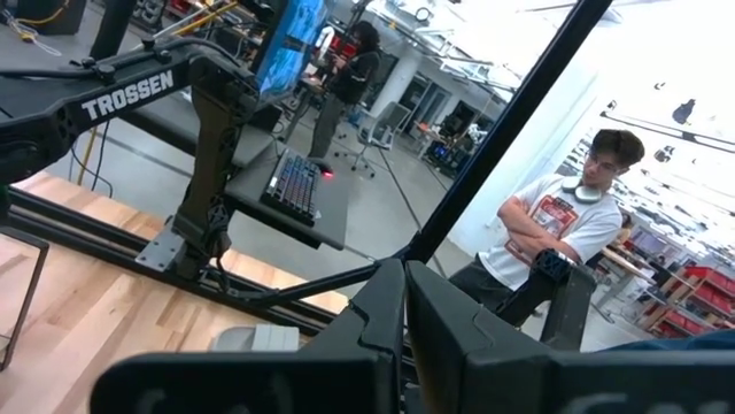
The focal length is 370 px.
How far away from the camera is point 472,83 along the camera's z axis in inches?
196.96

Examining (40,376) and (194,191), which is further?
(194,191)

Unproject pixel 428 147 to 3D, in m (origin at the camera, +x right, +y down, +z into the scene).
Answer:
(0.819, -0.885, 5.252)

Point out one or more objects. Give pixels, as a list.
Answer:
- person (551, 235)

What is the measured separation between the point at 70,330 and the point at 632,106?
4.606 meters

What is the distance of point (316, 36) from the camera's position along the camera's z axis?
1.292 meters

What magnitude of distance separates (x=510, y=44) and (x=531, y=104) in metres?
4.738

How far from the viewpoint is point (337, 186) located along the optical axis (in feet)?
4.493

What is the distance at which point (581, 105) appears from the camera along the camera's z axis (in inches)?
145.81

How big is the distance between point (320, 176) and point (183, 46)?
94.8 centimetres

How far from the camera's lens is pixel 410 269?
0.317 feet

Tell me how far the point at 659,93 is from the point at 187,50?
453.0 centimetres

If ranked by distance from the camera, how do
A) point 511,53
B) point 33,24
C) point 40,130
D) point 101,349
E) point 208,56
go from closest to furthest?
1. point 40,130
2. point 208,56
3. point 101,349
4. point 33,24
5. point 511,53

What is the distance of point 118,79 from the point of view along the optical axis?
0.352 m

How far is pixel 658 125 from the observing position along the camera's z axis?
3.678 meters

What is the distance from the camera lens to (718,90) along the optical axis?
11.149 ft

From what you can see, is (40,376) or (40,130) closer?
(40,130)

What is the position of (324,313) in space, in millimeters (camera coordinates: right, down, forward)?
(-101, 222, 806)
